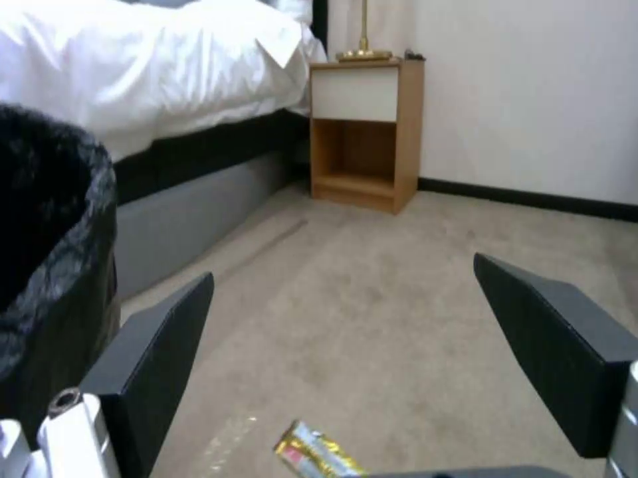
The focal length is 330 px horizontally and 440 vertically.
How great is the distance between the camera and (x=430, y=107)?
1.449m

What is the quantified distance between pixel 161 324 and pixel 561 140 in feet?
4.981

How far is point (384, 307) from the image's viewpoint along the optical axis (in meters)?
0.802

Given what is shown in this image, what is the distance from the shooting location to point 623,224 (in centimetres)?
116.4

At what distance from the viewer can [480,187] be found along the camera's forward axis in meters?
1.413

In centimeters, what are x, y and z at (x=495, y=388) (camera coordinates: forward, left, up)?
(59.2, -32.1, -20.8)

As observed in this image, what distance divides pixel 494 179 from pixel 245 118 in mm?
1035

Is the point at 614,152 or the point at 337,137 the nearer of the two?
the point at 614,152

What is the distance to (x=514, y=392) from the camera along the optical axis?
1.913ft

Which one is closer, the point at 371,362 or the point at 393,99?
the point at 371,362

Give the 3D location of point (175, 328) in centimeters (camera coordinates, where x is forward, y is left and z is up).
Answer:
(10.0, 4.4, -2.1)

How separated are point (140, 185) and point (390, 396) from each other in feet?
2.398

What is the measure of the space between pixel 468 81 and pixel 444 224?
0.492m

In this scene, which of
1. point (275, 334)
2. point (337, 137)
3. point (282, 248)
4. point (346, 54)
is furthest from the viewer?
point (337, 137)

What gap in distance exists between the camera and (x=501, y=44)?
49.59 inches

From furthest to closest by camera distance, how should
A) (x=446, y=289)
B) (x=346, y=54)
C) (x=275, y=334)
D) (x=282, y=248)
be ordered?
(x=346, y=54)
(x=282, y=248)
(x=446, y=289)
(x=275, y=334)

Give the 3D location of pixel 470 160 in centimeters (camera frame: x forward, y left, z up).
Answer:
(141.3, -65.4, 24.6)

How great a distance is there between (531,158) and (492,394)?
3.266 ft

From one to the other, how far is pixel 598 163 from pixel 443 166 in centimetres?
54.5

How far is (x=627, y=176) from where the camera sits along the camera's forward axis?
1158 mm

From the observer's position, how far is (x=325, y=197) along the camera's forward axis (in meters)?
1.468

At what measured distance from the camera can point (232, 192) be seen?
1184mm
